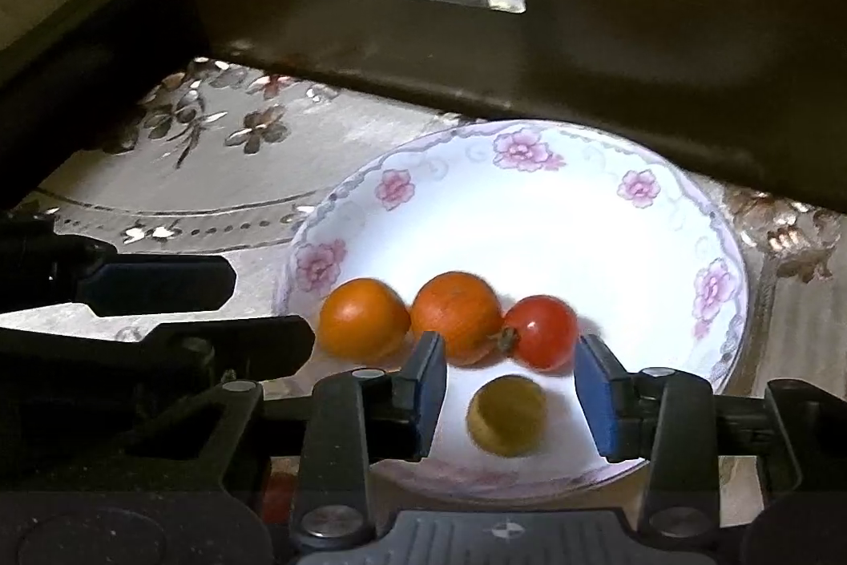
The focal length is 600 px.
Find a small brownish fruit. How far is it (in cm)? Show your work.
Location: (507, 414)
Edges: (467, 407), (547, 424)
Size in pixels = sqrt((547 - 467)^2 + (424 - 407)^2) = 82 px
Real size ≈ 2.7 cm
Depth = focal length * real size / size in pixels = 600 * 2.7 / 82 = 19.8 cm
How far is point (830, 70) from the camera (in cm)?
22.9
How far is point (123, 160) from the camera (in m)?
0.334
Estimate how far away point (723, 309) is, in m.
0.208
